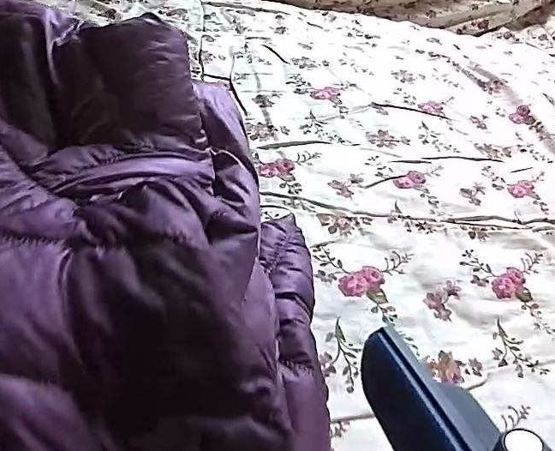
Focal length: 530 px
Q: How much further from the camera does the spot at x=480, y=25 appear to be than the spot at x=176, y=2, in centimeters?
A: 30.1
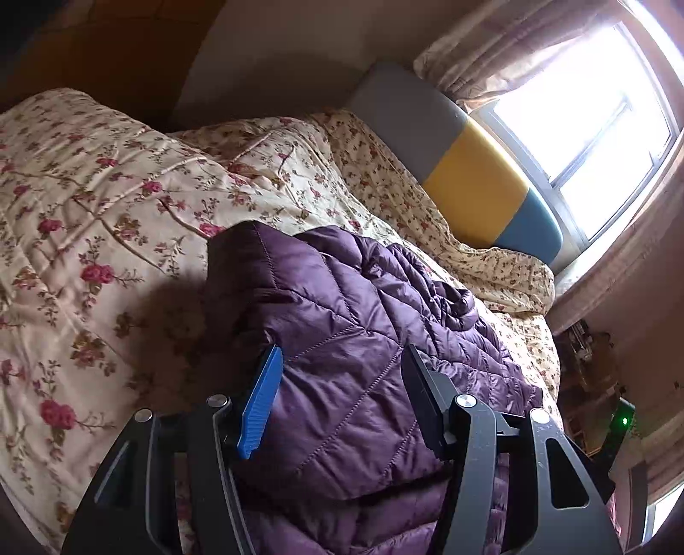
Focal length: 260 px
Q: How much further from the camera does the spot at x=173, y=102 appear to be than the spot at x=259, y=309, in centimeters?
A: 86.8
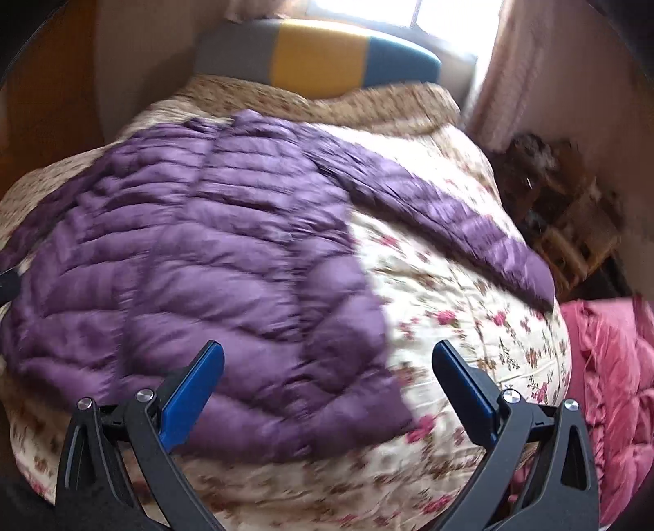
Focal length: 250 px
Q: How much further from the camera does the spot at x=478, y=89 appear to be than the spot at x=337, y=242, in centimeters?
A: 57.8
